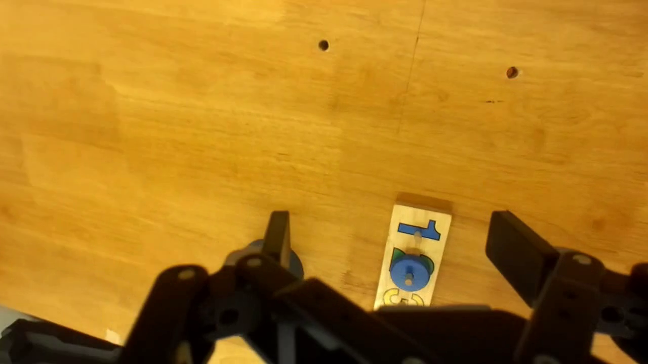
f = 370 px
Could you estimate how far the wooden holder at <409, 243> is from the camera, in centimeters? The depth is 35.8 cm.
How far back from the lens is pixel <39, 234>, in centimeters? It's 51.2 cm away.
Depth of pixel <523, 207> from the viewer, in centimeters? Close to 33.0 cm.
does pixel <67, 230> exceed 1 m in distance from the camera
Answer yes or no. No.
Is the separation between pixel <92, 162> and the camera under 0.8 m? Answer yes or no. Yes.
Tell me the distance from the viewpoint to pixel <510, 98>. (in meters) 0.305 m, roughly.
